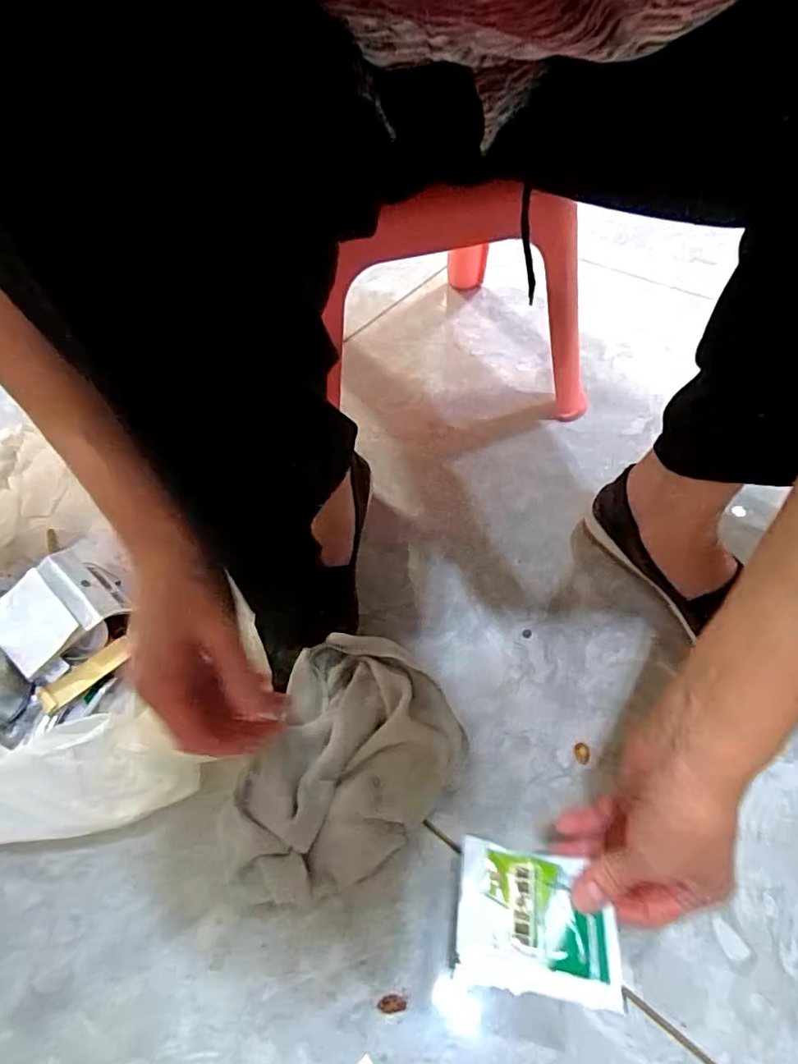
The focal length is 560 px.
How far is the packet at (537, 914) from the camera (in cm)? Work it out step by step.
Endpoints: (465, 837), (621, 1013)
Physical size ≈ 13.4 cm
Size in pixels = √((621 - 465)² + (1013 - 837)²) = 235 px
Depth = focal length × physical size / size in pixels = 560 × 13.4 / 235 = 31.9 cm
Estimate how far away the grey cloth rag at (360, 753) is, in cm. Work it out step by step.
Endpoints: (396, 644), (269, 903)
Physical size ≈ 21.5 cm
Size in pixels = √((396 - 269)² + (903 - 644)²) = 288 px
Depth = focal length × physical size / size in pixels = 560 × 21.5 / 288 = 41.8 cm
